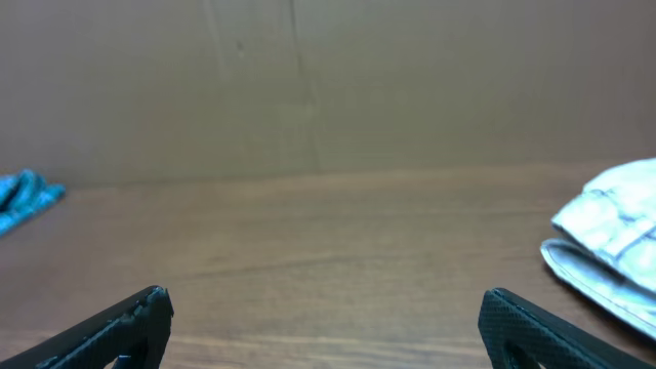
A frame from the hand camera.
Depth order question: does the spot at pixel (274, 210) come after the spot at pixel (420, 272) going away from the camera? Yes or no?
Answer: yes
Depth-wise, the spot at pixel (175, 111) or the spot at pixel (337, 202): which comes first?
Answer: the spot at pixel (337, 202)
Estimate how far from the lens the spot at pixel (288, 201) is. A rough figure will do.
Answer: 56 cm
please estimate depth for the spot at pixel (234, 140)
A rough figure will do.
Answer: 64 cm
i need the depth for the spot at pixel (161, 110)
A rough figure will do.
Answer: 63 cm
